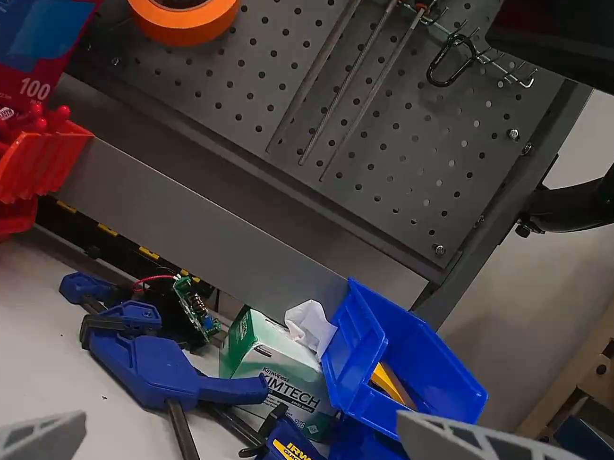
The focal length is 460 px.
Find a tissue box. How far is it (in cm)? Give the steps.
Pixel: (256, 348)
Opposite edges: (256, 415), (300, 344)
Span in pixels = sqrt((300 - 256)^2 + (415 - 344)^2) = 84 px
Real span: about 8.5 cm
Depth = focal length * real span / span in pixels = 460 * 8.5 / 84 = 46.5 cm
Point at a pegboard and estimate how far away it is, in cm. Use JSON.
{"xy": [416, 176], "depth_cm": 50.0}
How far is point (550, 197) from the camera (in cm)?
46.0
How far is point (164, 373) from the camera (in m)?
0.387
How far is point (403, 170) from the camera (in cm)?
49.9
